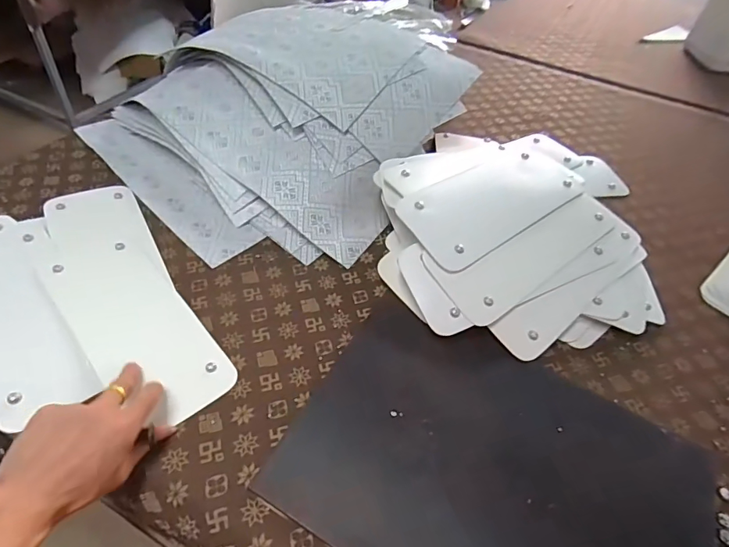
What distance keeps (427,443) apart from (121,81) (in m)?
2.25

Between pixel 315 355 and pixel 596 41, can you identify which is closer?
pixel 315 355

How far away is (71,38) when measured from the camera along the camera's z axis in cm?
204.6

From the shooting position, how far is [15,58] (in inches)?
82.01

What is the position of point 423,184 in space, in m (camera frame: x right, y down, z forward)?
(0.077, -0.117, 0.600)

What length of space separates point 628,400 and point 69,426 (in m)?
0.58

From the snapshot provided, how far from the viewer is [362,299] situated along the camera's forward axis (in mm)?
594

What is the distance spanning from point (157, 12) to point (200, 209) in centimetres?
199.8

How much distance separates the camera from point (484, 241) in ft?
1.86

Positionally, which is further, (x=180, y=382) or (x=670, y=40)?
(x=670, y=40)

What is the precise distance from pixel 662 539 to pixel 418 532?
0.761 feet

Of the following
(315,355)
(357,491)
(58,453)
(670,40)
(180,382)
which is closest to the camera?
(58,453)

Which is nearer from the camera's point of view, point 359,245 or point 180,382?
point 180,382

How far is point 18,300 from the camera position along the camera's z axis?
507 mm

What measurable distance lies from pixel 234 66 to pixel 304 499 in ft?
2.08

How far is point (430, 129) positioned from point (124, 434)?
1.952ft

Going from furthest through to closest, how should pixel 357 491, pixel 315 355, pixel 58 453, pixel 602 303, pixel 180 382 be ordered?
pixel 602 303
pixel 315 355
pixel 180 382
pixel 357 491
pixel 58 453

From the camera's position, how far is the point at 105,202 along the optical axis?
64.8cm

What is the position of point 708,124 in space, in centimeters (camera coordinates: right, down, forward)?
(75.3, -32.7, 102.8)

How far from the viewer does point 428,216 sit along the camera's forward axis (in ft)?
1.88

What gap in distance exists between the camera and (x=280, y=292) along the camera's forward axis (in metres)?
0.59

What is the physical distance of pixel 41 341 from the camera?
0.48 metres

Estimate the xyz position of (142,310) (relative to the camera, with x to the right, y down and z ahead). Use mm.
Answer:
(-271, 45, 537)
